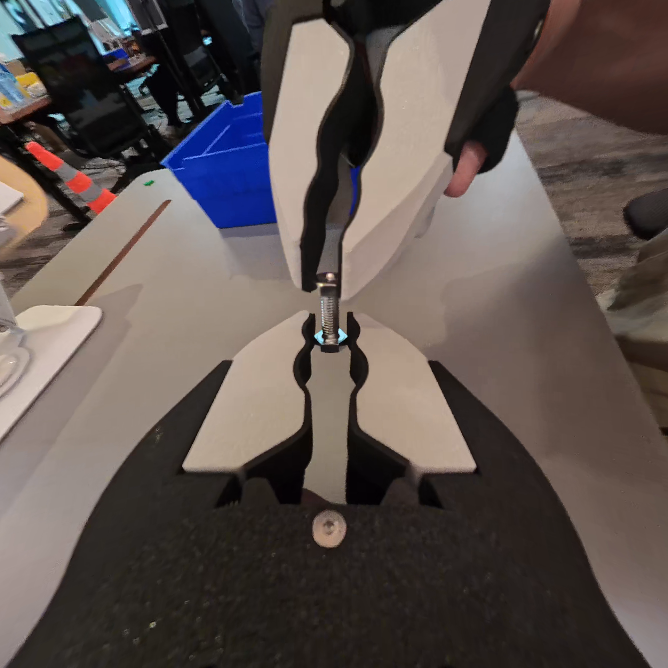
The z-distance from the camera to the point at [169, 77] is 281.0 cm.
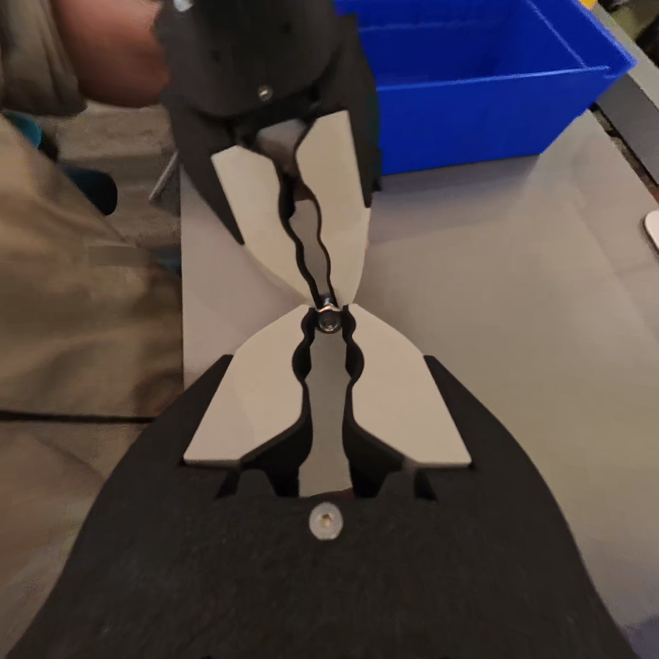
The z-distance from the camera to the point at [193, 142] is 12.6 cm.
